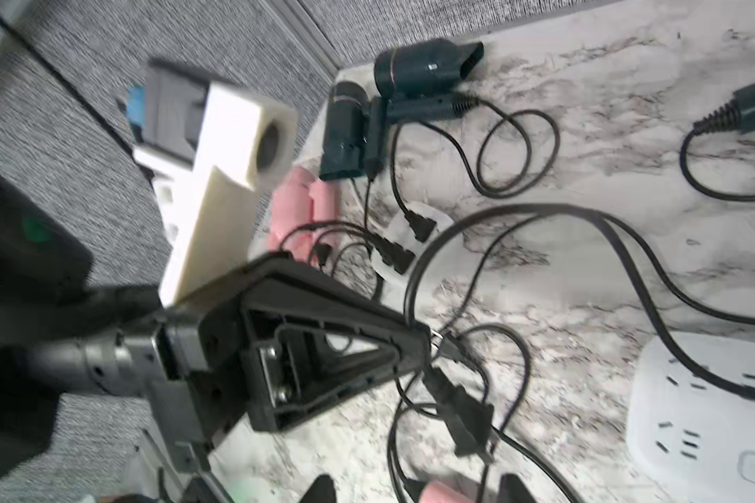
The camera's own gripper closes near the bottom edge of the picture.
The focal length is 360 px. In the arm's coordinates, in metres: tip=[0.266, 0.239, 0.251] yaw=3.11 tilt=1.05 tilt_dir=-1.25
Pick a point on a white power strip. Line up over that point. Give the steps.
White power strip: at (724, 447)
Going straight down, the gripper lands at: (580, 501)
Gap right in the image ≈ 0.095 m
Gap up in the image ≈ 0.029 m
Image right, in the arm's axes = (cos(yaw), sin(yaw)) = (cos(3.11), sin(3.11)) = (-1.000, 0.032)
Image up, in the arm's axes = (-sin(yaw), cos(yaw)) = (-0.032, -1.000)
Move = gap right · image right + gap up · image up = 0.095 · (-1.000, 0.032) + 0.029 · (-0.032, -1.000) = (-0.096, -0.026) m
Goal = tip + move = (0.266, 0.239) + (-0.096, -0.026) = (0.170, 0.213) m
Distance to move = √((-0.096)² + (-0.026)²) = 0.099 m
Lined up before moving (within 0.02 m)? 0.099 ≥ 0.02, so no
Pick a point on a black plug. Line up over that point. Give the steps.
Black plug: at (457, 399)
Going straight down, the gripper lands at: (580, 501)
Gap right in the image ≈ -0.016 m
Gap up in the image ≈ 0.039 m
Image right, in the arm's axes = (cos(yaw), sin(yaw)) = (cos(3.11), sin(3.11)) = (-1.000, 0.032)
Image up, in the arm's axes = (-sin(yaw), cos(yaw)) = (-0.032, -1.000)
Move = gap right · image right + gap up · image up = -0.016 · (-1.000, 0.032) + 0.039 · (-0.032, -1.000) = (0.015, -0.040) m
Goal = tip + move = (0.266, 0.239) + (0.015, -0.040) = (0.281, 0.199) m
Distance to move = √(0.015² + (-0.040)²) = 0.043 m
Lined up before moving (within 0.02 m)? 0.043 ≥ 0.02, so no
